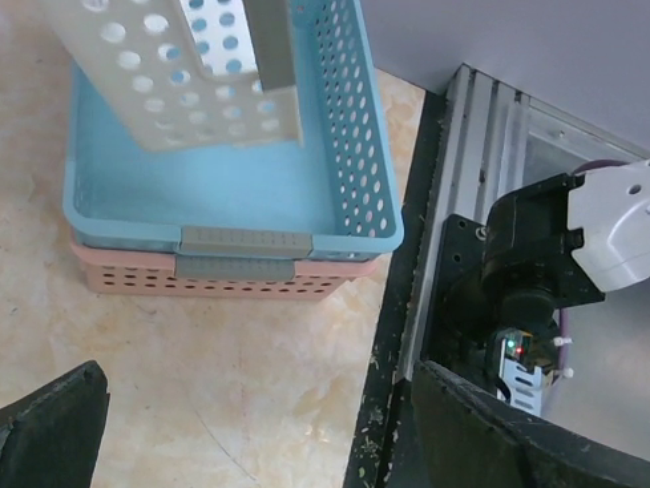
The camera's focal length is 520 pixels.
sideways alignment to the pink basket near (x=114, y=271): 99 millimetres to the left
lateral correction for the blue basket near (x=317, y=201): right
remaining TCP advance to the pink basket near (x=114, y=271): 165 millimetres
the blue basket near (x=317, y=201) forward offset from the gripper tips along the gripper's pointing direction: 270 millimetres
